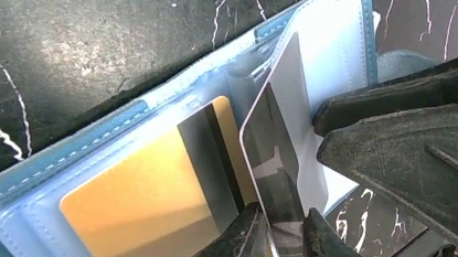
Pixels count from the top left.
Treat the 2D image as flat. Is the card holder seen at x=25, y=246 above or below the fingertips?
below
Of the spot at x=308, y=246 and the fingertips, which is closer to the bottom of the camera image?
the spot at x=308, y=246
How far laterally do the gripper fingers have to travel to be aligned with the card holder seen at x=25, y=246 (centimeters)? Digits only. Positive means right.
-5.9
